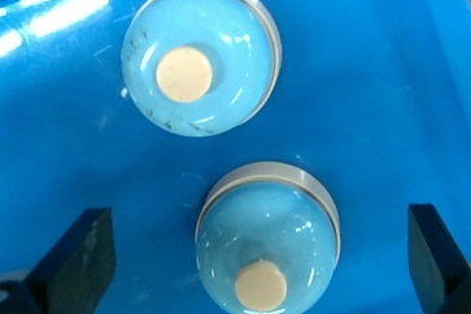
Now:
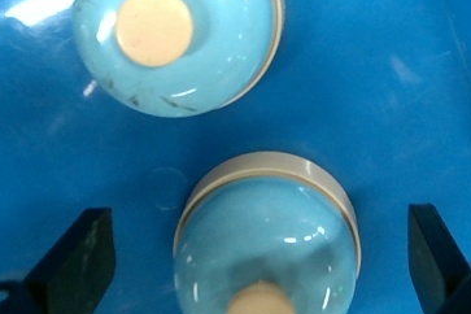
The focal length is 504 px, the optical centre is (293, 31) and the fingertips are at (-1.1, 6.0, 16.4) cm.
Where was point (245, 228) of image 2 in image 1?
[250, 220]
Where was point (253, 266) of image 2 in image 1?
[256, 248]
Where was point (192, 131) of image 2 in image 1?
[210, 145]
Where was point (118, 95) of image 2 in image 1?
[156, 120]
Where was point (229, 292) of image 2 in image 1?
[237, 268]
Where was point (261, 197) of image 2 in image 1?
[263, 197]
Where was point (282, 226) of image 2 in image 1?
[278, 219]
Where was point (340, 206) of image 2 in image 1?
[324, 206]
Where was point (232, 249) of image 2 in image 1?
[240, 236]
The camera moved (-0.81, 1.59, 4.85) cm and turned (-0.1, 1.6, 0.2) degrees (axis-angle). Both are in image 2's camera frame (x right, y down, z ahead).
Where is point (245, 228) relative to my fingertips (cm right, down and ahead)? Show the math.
Same point in image 1: (250, 220)
Lens distortion: small
With the camera's turn undone = (250, 220) rotated by (0.1, -1.6, -0.2) degrees = (236, 220)
Parallax in x = 236 - 245 = -9 px, too small to triangulate
Depth by eye ≈ 15.1 cm
Right of the camera = (x - centre x) * depth / focal length = (245 - 293) * 15.1 / 504 = -1.4 cm
Down from the camera = (y - centre y) * depth / focal length = (228 - 31) * 15.1 / 504 = 5.9 cm
Offset = (right, down, depth) - fingertips = (-1.4, 5.9, 15.1) - (-1.1, 6.0, 16.4) = (-0.3, -0.1, -1.3) cm
Between the fingers? yes
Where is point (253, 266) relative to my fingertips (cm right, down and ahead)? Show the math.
Same point in image 1: (256, 248)
Lens distortion: small
With the camera's turn undone = (256, 248) rotated by (0.1, -1.6, -0.2) degrees = (243, 248)
Parallax in y = 248 - 266 = -18 px
Pixels from centre = 248 - 31 = 217 px
Depth = (focal length * move down - pixels from centre * move ahead) / parallax = (504 * 1.59 - 217 * 4.85) / (-18) = (801.36 - 1052.45) / (-18) = -251.09 / (-18) = 13.9 cm
Right of the camera = (x - centre x) * depth / focal length = (253 - 293) * 13.9 / 504 = -1.1 cm
Down from the camera = (y - centre y) * depth / focal length = (266 - 31) * 13.9 / 504 = 6.5 cm
Offset = (right, down, depth) - fingertips = (-1.1, 6.5, 13.9) - (-1.1, 6.0, 16.4) = (0.0, 0.5, -2.5) cm
Between the fingers? maybe
